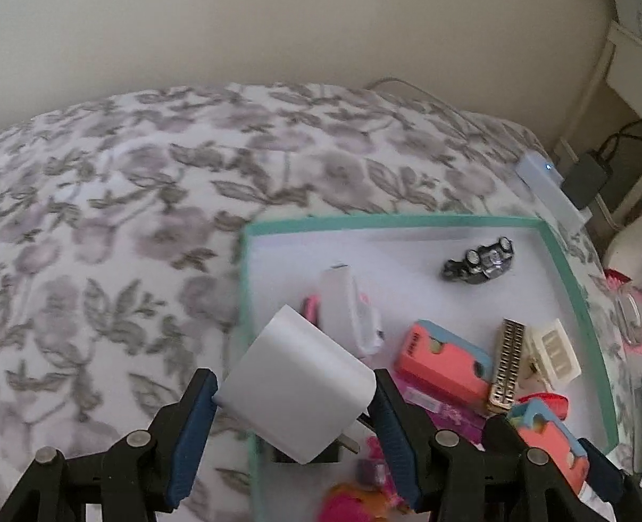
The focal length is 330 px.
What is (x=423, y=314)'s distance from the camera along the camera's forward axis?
239 mm

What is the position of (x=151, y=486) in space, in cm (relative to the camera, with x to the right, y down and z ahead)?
(-3.8, 5.1, 5.4)

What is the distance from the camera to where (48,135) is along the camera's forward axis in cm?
36.3

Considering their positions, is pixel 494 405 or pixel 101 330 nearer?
pixel 494 405

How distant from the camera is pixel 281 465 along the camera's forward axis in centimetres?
17.2

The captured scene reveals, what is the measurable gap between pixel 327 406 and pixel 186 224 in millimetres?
227

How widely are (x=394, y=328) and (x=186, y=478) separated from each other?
0.615 feet

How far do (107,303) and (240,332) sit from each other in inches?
4.65

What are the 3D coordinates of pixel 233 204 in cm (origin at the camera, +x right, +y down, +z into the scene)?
(-7.7, -5.1, 28.2)

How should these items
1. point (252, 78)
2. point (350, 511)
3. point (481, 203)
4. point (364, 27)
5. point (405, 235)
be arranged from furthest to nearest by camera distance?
point (252, 78)
point (364, 27)
point (481, 203)
point (405, 235)
point (350, 511)

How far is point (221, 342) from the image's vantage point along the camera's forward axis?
21.6cm

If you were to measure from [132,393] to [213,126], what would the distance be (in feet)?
1.000

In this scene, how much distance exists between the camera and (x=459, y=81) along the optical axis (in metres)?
0.435

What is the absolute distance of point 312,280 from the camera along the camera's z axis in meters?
0.246

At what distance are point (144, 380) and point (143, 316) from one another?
0.051 m

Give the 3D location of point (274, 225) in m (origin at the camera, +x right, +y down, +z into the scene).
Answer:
(-0.034, -0.027, 0.241)

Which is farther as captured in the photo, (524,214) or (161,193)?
(524,214)

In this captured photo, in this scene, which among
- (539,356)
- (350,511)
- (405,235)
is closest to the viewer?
(350,511)

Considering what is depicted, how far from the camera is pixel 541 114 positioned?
45.1 cm

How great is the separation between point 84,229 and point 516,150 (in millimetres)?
555

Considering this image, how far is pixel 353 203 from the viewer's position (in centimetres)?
30.0

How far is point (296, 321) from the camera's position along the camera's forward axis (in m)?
0.099

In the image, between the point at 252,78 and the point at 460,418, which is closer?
the point at 460,418
